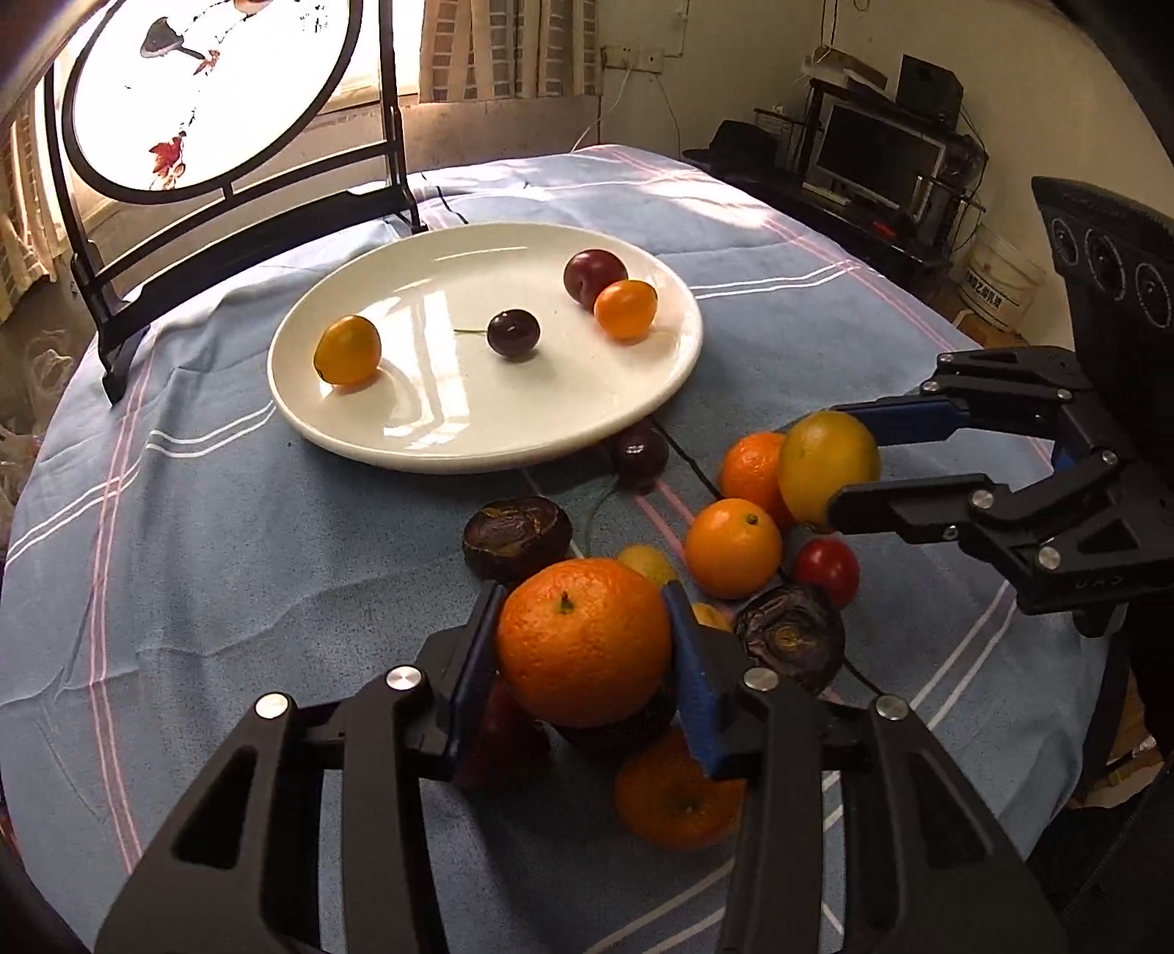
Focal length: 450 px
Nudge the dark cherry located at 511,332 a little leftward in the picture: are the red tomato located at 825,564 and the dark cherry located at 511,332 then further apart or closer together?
further apart
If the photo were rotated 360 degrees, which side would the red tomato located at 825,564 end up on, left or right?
right
